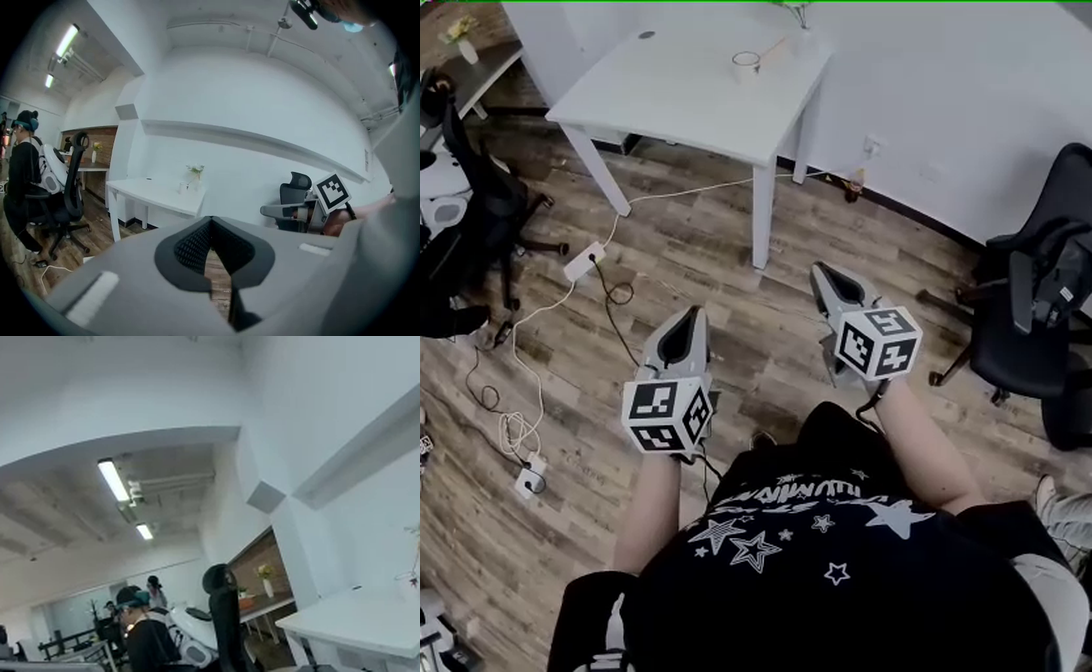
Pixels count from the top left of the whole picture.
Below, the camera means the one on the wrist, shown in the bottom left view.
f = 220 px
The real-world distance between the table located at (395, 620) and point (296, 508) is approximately 111.9 cm.
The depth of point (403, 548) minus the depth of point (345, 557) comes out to -43.5 cm.
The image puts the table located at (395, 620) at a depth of 39.0 cm.
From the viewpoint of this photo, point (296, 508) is 146.6 cm away.
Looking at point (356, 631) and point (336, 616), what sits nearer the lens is point (356, 631).
